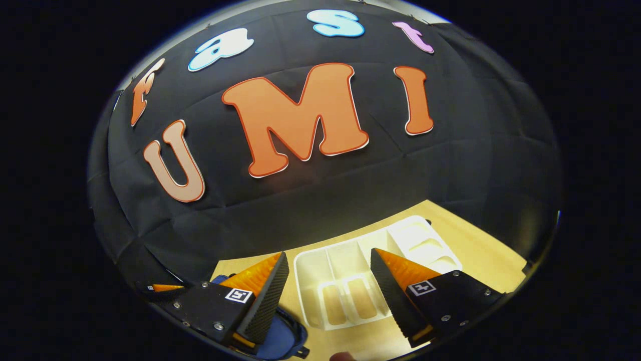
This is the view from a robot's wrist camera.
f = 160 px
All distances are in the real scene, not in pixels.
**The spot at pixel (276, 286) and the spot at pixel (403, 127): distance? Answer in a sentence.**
The estimated distance from the spot at pixel (403, 127) to the spot at pixel (276, 286) is 540 mm.

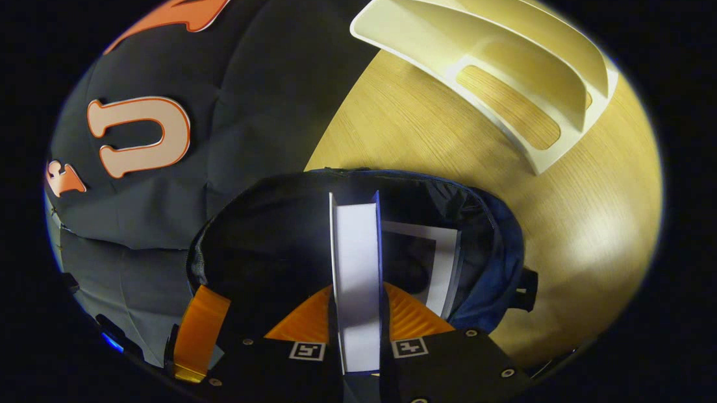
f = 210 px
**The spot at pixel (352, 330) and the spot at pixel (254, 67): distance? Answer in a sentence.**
The estimated distance from the spot at pixel (254, 67) to the spot at pixel (352, 330) is 470 mm.

